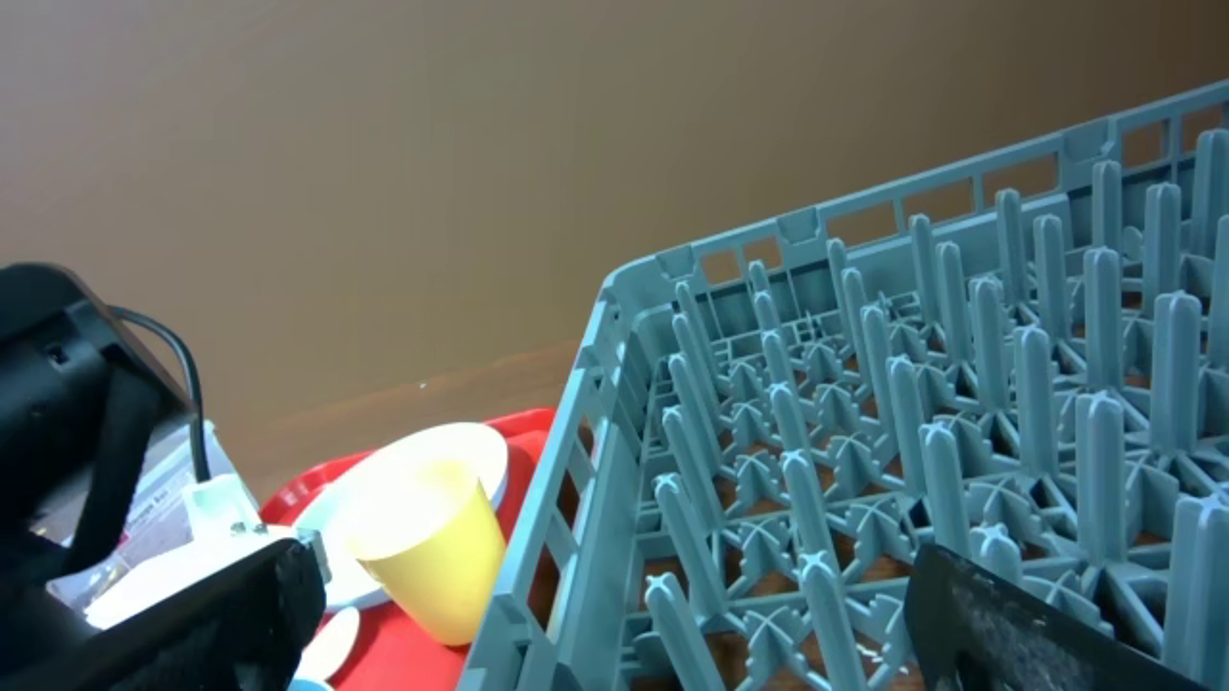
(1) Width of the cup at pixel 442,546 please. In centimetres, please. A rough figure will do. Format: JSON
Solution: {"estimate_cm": 6}
